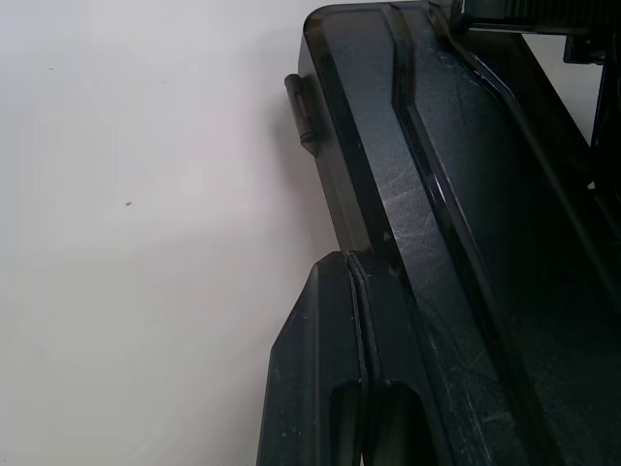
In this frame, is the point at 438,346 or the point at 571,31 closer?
the point at 438,346

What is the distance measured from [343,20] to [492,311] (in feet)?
0.309

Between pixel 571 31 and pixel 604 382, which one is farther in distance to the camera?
pixel 571 31

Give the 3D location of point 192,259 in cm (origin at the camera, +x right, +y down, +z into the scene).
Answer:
(-3.6, 0.8, 11.6)

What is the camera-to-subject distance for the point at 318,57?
4.45 inches

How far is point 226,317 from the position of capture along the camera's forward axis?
4.32 inches

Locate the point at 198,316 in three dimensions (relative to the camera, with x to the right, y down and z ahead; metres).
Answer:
(-0.032, 0.023, 0.109)

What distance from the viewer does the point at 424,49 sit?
116 mm

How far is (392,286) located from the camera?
0.239 feet

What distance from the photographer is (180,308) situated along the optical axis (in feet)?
0.361

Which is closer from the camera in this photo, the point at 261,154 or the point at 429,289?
the point at 429,289

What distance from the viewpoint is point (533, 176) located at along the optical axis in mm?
102

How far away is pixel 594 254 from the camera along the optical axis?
0.312 feet

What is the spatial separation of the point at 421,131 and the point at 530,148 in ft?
0.104

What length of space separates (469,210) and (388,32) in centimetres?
6.2

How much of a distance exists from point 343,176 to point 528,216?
0.048m

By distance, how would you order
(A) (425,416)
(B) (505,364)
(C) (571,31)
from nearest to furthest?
(A) (425,416) < (B) (505,364) < (C) (571,31)

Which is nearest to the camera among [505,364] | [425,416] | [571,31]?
[425,416]

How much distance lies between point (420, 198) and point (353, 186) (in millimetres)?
17

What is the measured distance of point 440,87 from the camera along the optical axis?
0.111 meters

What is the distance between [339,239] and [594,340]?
2.58 inches

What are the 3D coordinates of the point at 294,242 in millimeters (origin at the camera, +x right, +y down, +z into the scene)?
(-5, 2, 122)

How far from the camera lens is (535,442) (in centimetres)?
7.6
